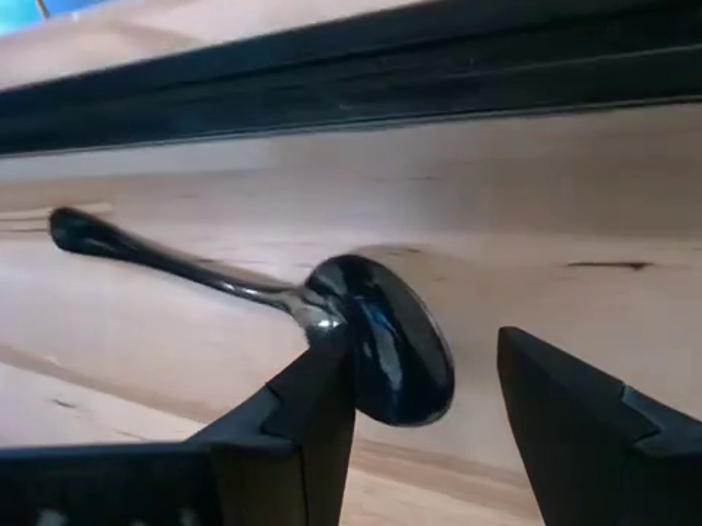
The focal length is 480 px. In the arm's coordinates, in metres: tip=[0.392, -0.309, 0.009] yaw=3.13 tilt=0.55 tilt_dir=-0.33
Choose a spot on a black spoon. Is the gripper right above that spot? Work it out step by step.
Black spoon: pixel (373, 351)
Where the gripper would land: (451, 335)
Offset right in the picture ≈ -0.015 m
Offset up in the picture ≈ -0.004 m
Picture right, in the arm's axes = (cos(yaw), sin(yaw)) = (cos(3.13), sin(3.13)) = (-1.000, 0.012)
Picture up, in the arm's axes = (-sin(yaw), cos(yaw)) = (-0.012, -1.000)
Move = offset right × picture right + offset up × picture up = -0.015 × (-1.000, 0.012) + (-0.004) × (-0.012, -1.000) = (0.015, 0.004) m
New position = tip + move = (0.392, -0.309) + (0.015, 0.004) = (0.407, -0.305) m
Distance to move = √(0.015² + 0.004²) = 0.016 m
Lined up (within 0.02 m)? 0.016 < 0.02, so yes
